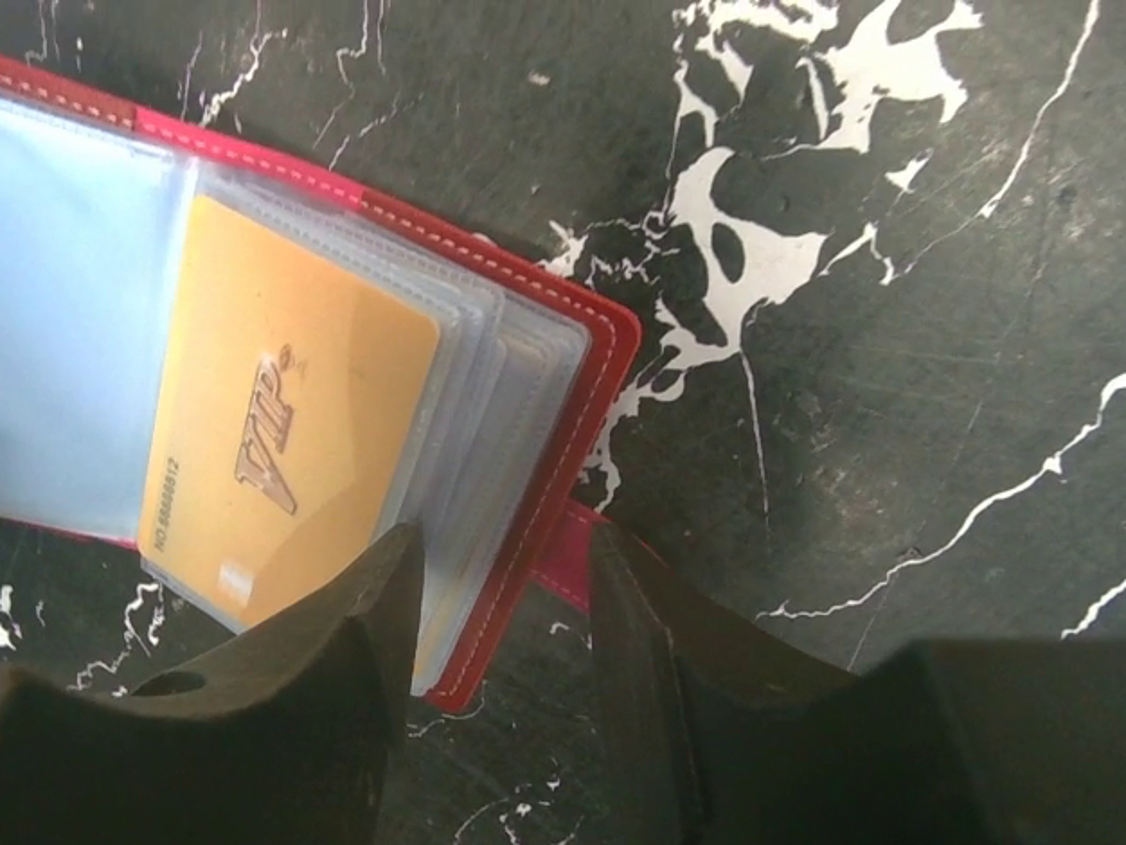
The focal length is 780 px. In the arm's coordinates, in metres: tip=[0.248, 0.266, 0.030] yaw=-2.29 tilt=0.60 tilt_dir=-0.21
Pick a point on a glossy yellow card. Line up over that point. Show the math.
Glossy yellow card: at (297, 360)
Going straight down, the gripper lands at: (512, 527)
Offset right in the image ≈ -0.037 m
Offset up in the image ≈ 0.034 m
Image right, in the arm's axes = (cos(yaw), sin(yaw)) = (cos(-2.29), sin(-2.29)) = (-0.659, -0.752)
Image up, in the arm's axes = (-sin(yaw), cos(yaw)) = (0.752, -0.659)
Move = offset right · image right + offset up · image up = -0.037 · (-0.659, -0.752) + 0.034 · (0.752, -0.659) = (0.050, 0.005) m
Goal = tip + move = (0.248, 0.266) + (0.050, 0.005) = (0.298, 0.271) m
Distance to move = √(0.050² + 0.005²) = 0.050 m
Lined up already (within 0.02 m)? 0.050 ≥ 0.02, so no
